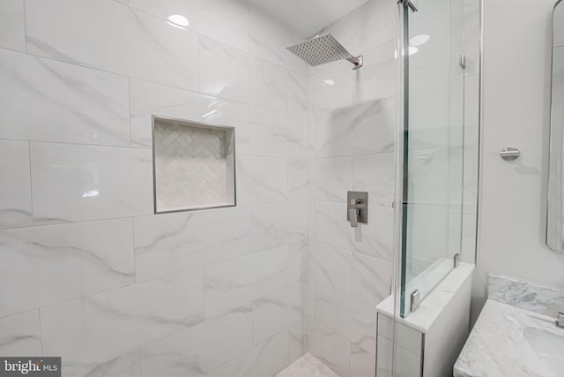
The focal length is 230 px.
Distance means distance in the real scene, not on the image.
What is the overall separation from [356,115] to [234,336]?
146cm

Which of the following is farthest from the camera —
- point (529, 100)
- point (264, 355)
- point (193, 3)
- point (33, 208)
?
point (264, 355)

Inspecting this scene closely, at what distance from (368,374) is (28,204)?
5.88 feet

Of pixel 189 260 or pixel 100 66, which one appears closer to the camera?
pixel 100 66

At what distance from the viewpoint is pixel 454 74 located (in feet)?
3.20

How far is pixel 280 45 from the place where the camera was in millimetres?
1503

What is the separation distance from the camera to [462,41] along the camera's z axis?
104 centimetres

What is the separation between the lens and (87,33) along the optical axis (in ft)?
2.83

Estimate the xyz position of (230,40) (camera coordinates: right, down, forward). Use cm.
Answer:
(-28, -80, 125)

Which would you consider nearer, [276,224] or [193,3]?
[193,3]

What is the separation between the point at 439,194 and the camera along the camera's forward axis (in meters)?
0.89

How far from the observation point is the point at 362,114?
4.48 ft

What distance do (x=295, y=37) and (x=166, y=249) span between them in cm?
155

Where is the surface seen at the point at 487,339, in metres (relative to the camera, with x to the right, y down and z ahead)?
(0.69, 0.50, 0.78)

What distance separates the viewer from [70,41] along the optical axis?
83cm

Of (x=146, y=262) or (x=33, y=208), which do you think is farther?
(x=146, y=262)

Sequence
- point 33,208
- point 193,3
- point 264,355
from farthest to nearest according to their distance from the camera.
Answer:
point 264,355, point 193,3, point 33,208

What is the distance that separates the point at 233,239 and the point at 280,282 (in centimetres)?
50

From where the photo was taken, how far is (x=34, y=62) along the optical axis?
30.6 inches

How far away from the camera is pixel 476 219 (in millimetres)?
1076

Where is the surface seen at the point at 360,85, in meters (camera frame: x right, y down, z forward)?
(0.47, -0.61, 1.37)

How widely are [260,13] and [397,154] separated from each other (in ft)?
4.17

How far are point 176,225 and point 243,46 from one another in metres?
1.04
